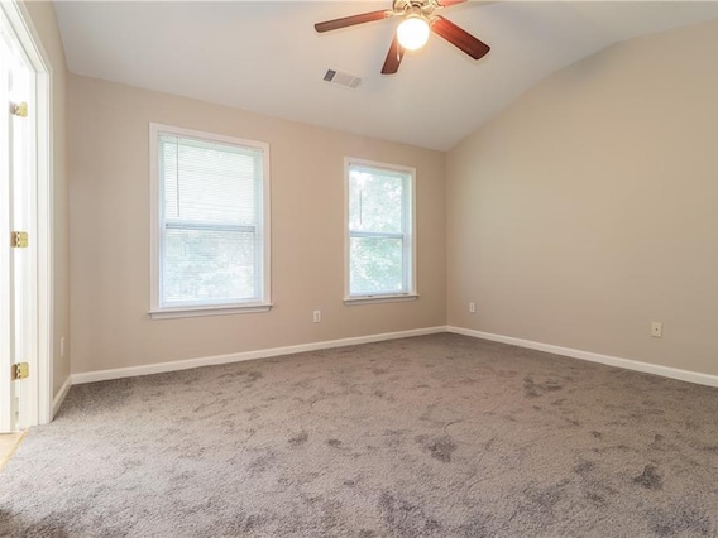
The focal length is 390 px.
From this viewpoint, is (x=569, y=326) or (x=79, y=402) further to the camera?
(x=569, y=326)

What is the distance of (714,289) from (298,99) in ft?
12.1

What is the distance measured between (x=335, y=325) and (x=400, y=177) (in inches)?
74.9

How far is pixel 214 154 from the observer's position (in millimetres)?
3501

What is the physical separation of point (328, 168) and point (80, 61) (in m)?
2.12

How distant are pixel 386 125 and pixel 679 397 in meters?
3.46

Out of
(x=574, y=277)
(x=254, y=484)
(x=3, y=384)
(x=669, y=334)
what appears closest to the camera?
(x=254, y=484)

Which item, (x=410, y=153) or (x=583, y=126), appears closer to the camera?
(x=583, y=126)

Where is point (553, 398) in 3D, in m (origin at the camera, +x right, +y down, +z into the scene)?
(1.30, 0.87, 2.59)

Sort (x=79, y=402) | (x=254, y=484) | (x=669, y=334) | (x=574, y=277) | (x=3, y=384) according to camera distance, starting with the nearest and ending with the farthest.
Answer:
(x=254, y=484)
(x=3, y=384)
(x=79, y=402)
(x=669, y=334)
(x=574, y=277)

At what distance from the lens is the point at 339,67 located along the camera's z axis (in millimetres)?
3301

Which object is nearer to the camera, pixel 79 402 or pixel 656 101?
pixel 79 402

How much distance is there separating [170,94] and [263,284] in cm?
178

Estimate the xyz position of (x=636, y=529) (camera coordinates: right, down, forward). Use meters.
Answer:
(0.95, 0.89, 1.31)

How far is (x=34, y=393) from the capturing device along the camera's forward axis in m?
2.21

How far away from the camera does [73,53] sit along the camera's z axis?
2.81 metres

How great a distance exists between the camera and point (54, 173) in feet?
7.96

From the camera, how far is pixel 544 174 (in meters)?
3.91

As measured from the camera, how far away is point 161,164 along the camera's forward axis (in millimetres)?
3269

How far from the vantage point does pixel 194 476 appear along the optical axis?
168cm

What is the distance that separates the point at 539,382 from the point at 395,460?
1.65 meters

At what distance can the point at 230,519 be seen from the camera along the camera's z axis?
1395 millimetres

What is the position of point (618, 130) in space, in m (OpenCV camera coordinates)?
(2.25, -1.20, 3.32)
